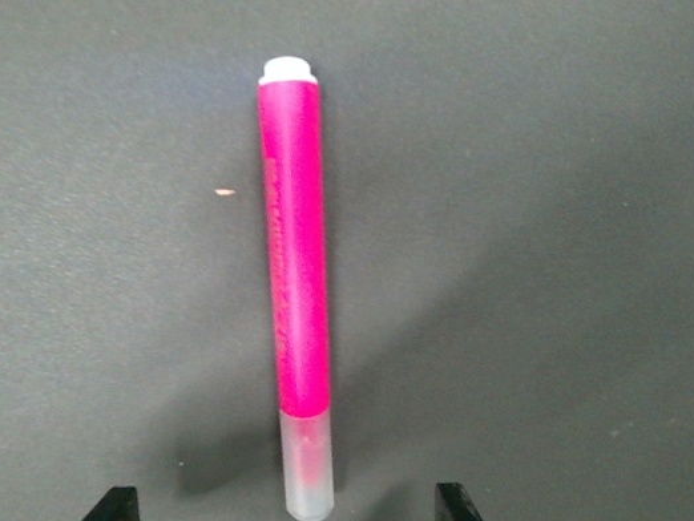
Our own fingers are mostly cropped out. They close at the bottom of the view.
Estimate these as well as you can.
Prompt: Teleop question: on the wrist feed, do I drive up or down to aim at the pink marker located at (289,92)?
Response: up

